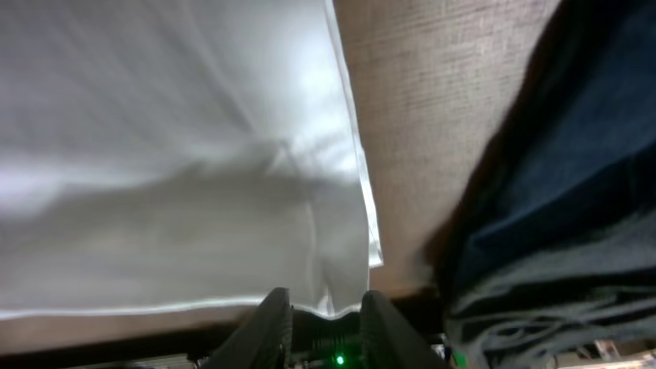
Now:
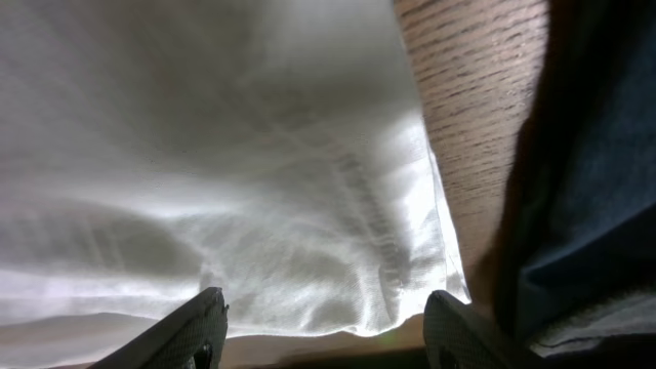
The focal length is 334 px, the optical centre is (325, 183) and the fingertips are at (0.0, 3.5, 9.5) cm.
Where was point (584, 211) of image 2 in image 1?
[523, 197]
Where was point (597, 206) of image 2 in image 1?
[530, 194]
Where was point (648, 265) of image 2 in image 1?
[550, 234]
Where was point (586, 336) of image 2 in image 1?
[503, 284]
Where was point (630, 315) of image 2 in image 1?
[534, 267]
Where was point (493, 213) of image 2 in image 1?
[458, 193]
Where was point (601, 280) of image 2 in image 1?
[521, 244]
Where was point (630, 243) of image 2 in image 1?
[543, 220]
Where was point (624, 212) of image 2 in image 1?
[544, 200]
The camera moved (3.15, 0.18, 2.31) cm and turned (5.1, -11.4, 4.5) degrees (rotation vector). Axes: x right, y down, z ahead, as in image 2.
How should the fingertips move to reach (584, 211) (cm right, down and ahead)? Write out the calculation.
In image 1: (523, 197)
Lens distortion: small
Without the rotation = (523, 197) rotated by (-5.1, 11.4, -4.5) degrees = (630, 211)
Shift in x = 630 - 584 = 46 px
Pixels from centre = 630 - 325 = 305 px
Depth = (focal length × move right - pixels from centre × move ahead) / shift = (334 × 3.15 - 305 × 2.31) / 46 = (1052.1 - 704.55) / 46 = 347.55 / 46 = 7.6 cm
Right of the camera = (x - centre x) × depth / focal length = (584 - 325) × 7.6 / 334 = 5.9 cm
Down from the camera = (y - centre y) × depth / focal length = (211 - 183) × 7.6 / 334 = 0.6 cm
Offset = (right, down, depth) - fingertips = (5.9, 0.6, 7.6) - (0.0, 3.5, 9.5) = (5.9, -2.9, -1.9) cm
Between the fingers? no
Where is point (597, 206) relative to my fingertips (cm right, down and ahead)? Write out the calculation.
In image 1: (530, 194)
Lens distortion: small
Without the rotation = (530, 194) rotated by (-5.1, 11.4, -4.5) degrees = (639, 206)
Shift in x = 639 - 597 = 42 px
Pixels from centre = 639 - 325 = 314 px
Depth = (focal length × move right - pixels from centre × move ahead) / shift = (334 × 3.15 - 314 × 2.31) / 42 = (1052.1 - 725.34) / 42 = 326.76 / 42 = 7.8 cm
Right of the camera = (x - centre x) × depth / focal length = (597 - 325) × 7.8 / 334 = 6.4 cm
Down from the camera = (y - centre y) × depth / focal length = (206 - 183) × 7.8 / 334 = 0.5 cm
Offset = (right, down, depth) - fingertips = (6.4, 0.5, 7.8) - (0.0, 3.5, 9.5) = (6.4, -3.0, -1.7) cm
Between the fingers? no
